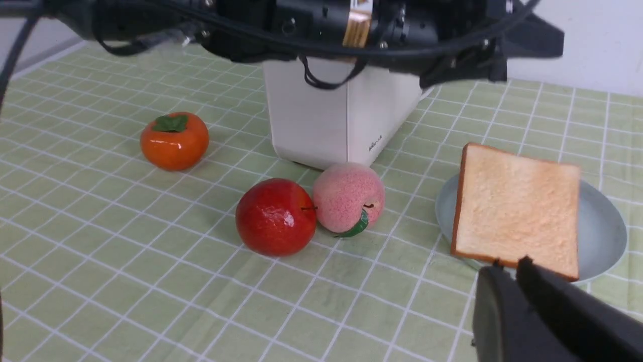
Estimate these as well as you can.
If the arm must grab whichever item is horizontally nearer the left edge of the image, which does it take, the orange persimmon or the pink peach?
The orange persimmon.

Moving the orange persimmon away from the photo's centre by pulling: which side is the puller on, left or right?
Left.

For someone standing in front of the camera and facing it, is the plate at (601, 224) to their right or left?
Left.

